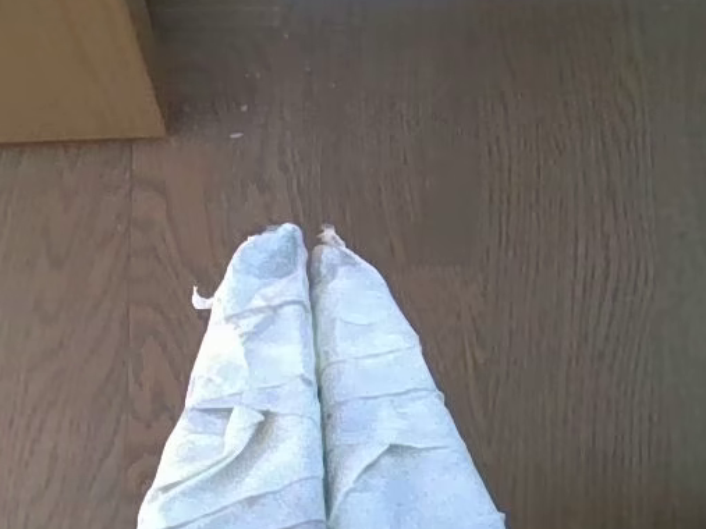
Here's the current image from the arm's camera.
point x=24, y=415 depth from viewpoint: 61.7 centimetres
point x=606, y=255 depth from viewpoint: 69.4 centimetres
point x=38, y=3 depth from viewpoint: 44.1 centimetres
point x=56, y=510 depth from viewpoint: 60.8 centimetres
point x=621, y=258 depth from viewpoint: 69.5 centimetres
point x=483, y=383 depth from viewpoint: 66.6 centimetres
